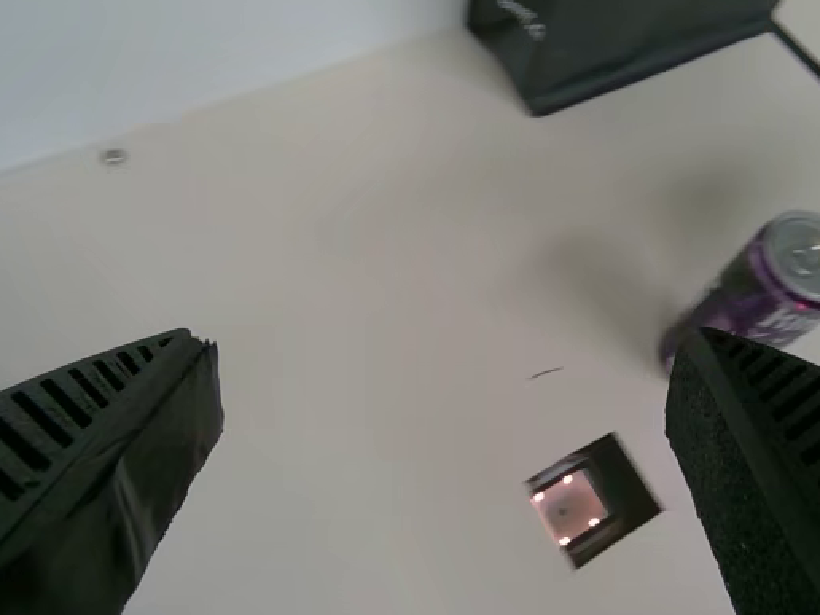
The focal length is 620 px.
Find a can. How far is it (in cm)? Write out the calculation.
Location: (760, 298)
Opposite edges: (730, 262), (789, 344)
Apparent size = √((789 - 730)² + (344 - 262)²) = 101 px
Actual size ≈ 5.8 cm
Depth = focal length × actual size / apparent size = 620 × 5.8 / 101 = 35.6 cm
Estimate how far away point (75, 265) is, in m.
0.424
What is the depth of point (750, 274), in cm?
33.1
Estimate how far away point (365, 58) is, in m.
0.541
